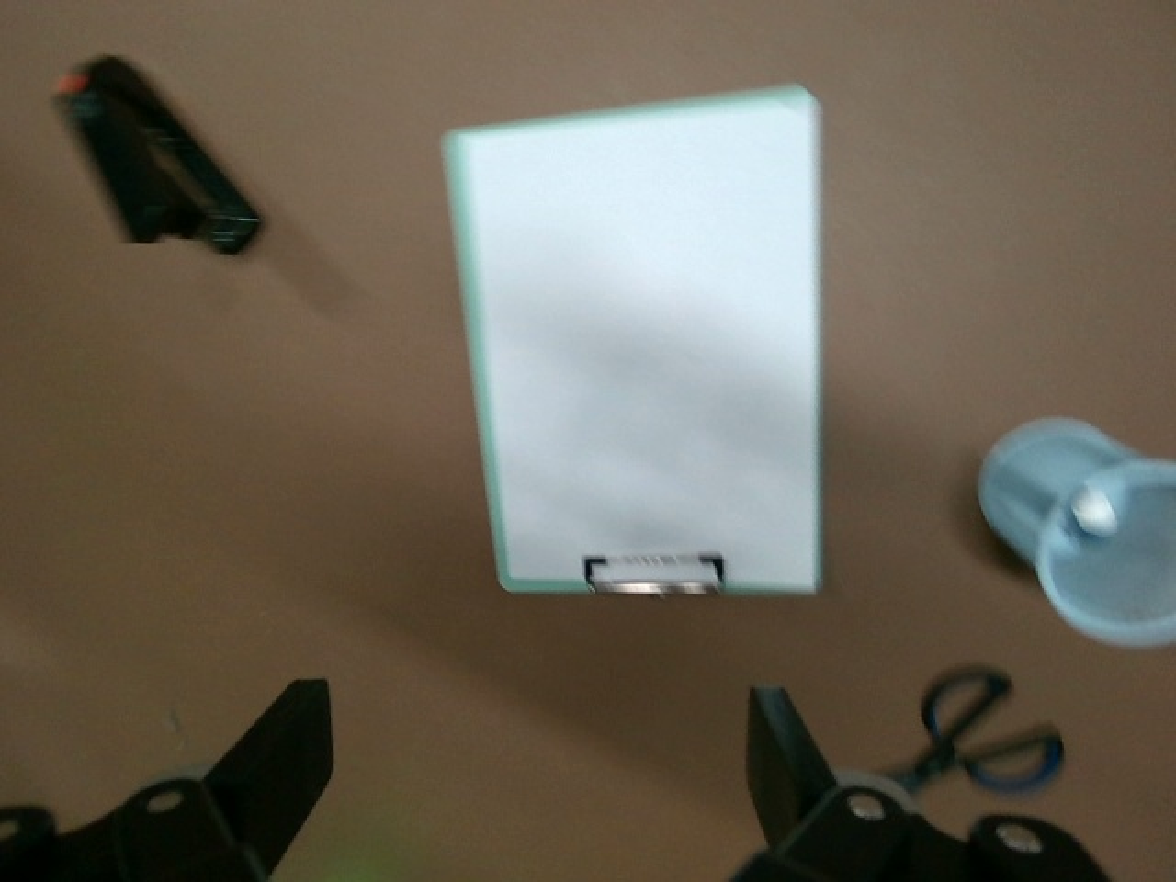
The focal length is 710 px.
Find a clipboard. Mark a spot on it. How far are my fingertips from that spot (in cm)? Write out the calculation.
Where the fingertips would meet: pixel (545, 703), depth ~ 16.4 cm
Clipboard: pixel (638, 243), depth ~ 43.9 cm
Forward = object depth - fingertip depth = 43.9 - 16.4 = 27.5 cm
Right of the fingertips ~ 3.9 cm
Down from the fingertips ~ -18.4 cm
Total distance = sqrt(forward**2 + right**2 + down**2) = sqrt(27.5**2 + 3.9**2 + (-18.4)**2) = 33.3 cm
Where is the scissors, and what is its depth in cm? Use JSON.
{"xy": [985, 684], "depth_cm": 46.6}
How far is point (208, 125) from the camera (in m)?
0.470
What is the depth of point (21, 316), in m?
0.531
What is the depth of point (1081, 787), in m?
0.473
